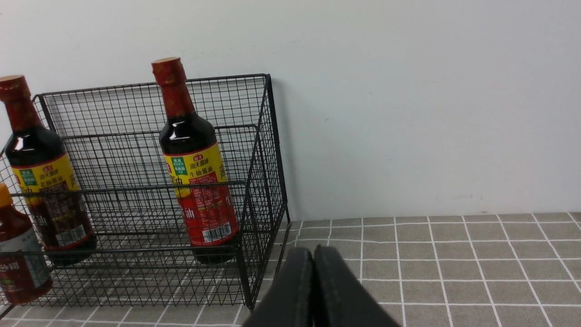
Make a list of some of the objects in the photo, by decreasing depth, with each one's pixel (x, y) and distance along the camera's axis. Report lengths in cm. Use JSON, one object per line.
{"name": "black wire rack", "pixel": [143, 255], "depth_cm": 62.9}
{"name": "soy sauce bottle", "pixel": [39, 159], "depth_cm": 50.3}
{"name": "soy sauce bottle", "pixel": [24, 279], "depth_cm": 49.6}
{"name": "soy sauce bottle", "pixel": [189, 146], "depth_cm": 46.4}

